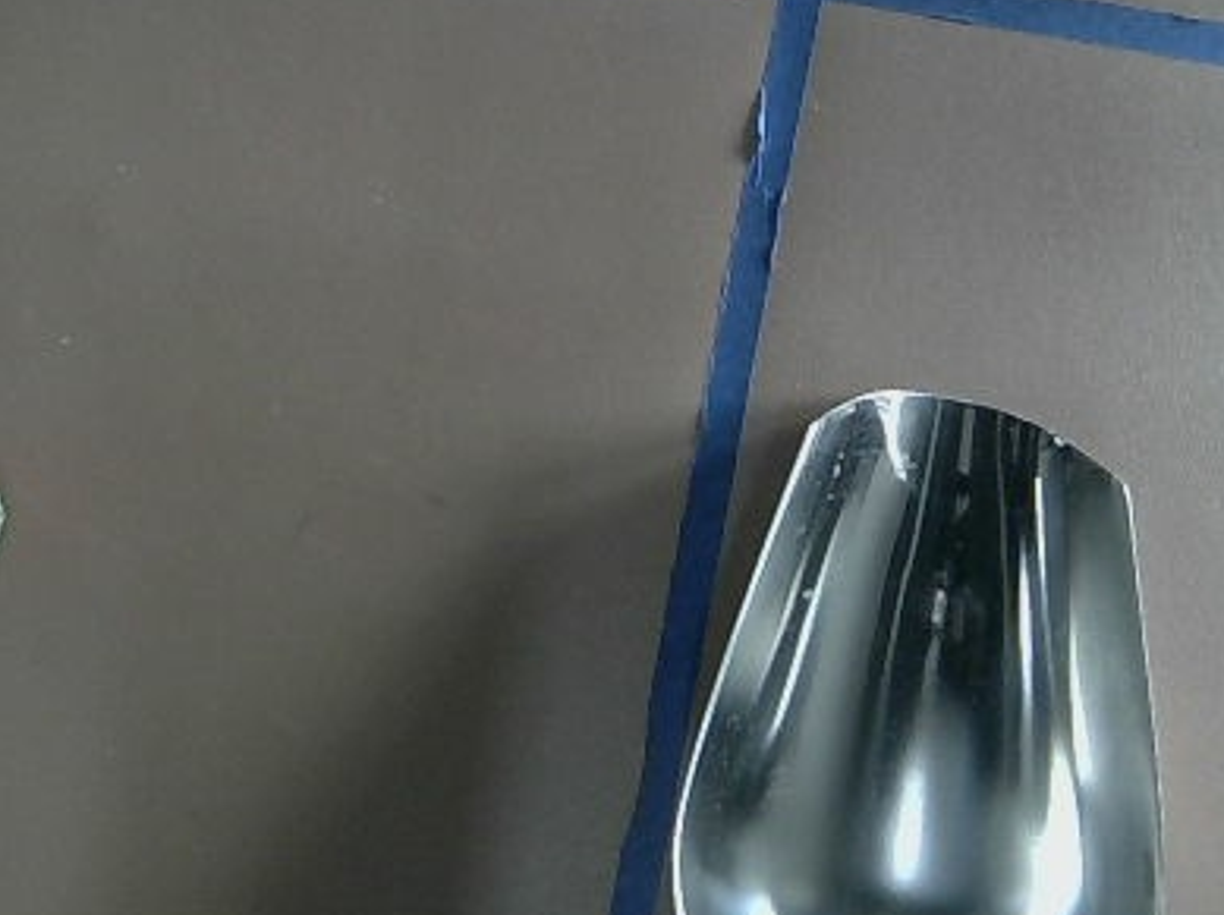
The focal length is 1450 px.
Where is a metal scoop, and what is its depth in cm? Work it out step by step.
Location: (917, 841)
Edge pixels: (703, 727), (1150, 727)
Span in pixels = 1150 - 703 = 447 px
Physical span ≈ 9.4 cm
Distance from the camera = focal length · physical span / span in pixels = 1450 · 9.4 / 447 = 30.5 cm
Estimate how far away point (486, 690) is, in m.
0.340
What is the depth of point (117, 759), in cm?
34.4
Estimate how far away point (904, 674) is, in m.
0.315
